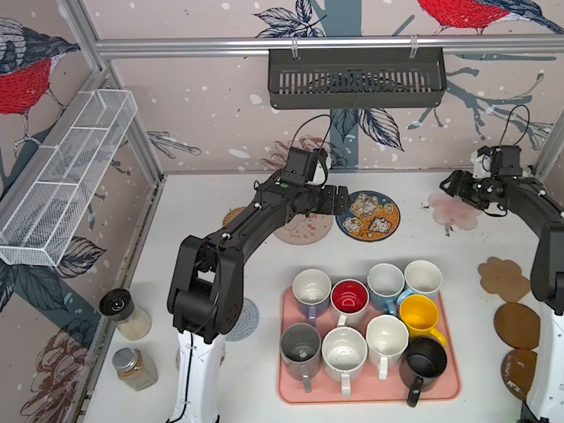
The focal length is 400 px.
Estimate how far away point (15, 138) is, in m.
0.74
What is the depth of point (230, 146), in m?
1.21
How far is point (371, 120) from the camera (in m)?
1.16
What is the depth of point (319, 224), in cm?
110.7
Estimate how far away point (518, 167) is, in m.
0.86
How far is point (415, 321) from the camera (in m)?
0.90
